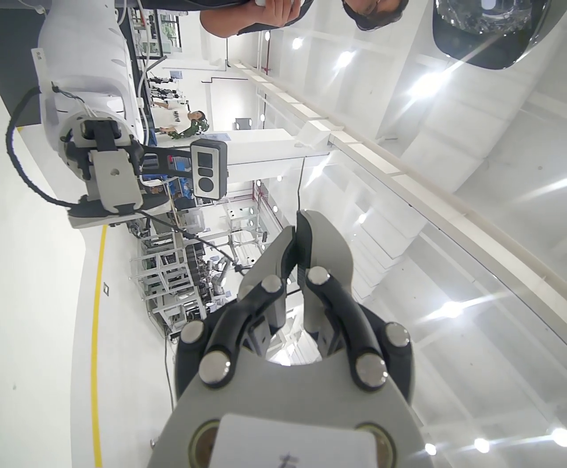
[INFO] pixel <109, 418> depth: 1.53 m
[INFO] pixel <122, 349> depth (from camera): 2.17 m
[INFO] line length pixel <235, 232> to pixel <231, 228>: 0.19 m
